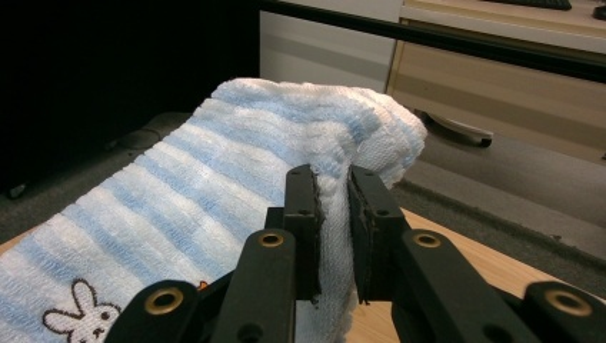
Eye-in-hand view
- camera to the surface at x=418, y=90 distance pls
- Roughly 129.2 cm.
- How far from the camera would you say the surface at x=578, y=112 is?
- Its depth is about 102.1 cm.
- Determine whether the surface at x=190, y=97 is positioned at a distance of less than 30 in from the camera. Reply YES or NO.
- NO
